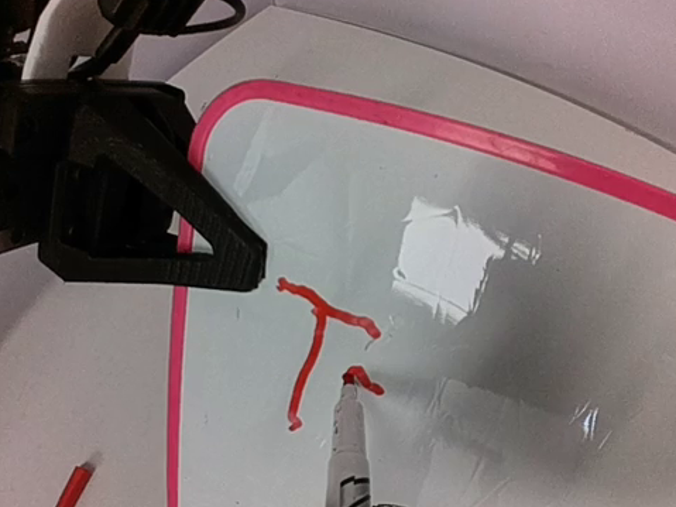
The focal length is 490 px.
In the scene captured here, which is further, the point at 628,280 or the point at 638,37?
the point at 638,37

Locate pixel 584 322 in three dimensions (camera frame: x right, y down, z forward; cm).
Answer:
(6.3, 1.7, 11.2)

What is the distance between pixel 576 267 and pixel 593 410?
0.131 feet

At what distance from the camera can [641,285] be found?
0.104m

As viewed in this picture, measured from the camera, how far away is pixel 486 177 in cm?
11.7

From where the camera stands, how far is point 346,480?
9.8 cm

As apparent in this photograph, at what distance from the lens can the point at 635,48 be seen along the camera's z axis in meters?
0.362

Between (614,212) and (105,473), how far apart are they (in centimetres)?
34.6

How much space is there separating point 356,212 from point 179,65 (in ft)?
1.715

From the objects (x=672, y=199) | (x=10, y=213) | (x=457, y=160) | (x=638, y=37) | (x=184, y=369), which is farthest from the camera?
(x=638, y=37)

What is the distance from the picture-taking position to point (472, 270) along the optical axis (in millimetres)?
123

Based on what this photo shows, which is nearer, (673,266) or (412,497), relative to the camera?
(673,266)

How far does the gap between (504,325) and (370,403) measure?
0.049m

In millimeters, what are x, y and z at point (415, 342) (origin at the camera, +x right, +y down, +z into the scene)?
(22, 25, 134)

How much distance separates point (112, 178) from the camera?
15.6cm

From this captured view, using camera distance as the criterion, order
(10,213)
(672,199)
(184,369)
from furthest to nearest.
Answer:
(184,369) → (10,213) → (672,199)

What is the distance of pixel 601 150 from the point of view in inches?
15.14

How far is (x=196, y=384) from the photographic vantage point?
17.5cm

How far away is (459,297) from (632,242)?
48 mm

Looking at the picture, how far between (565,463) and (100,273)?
162mm

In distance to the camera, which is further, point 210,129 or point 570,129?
point 570,129

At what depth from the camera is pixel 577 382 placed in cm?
11.5

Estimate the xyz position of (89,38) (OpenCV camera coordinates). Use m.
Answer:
(-0.091, -0.080, 0.152)
